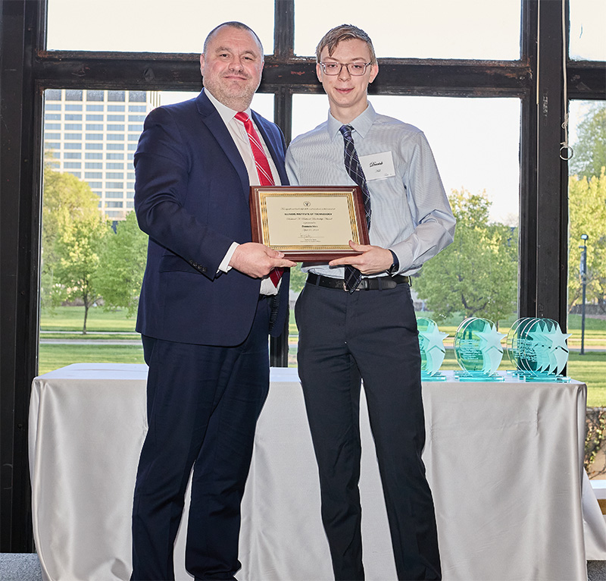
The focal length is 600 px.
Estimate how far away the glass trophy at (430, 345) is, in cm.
248.2
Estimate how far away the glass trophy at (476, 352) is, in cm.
251.2
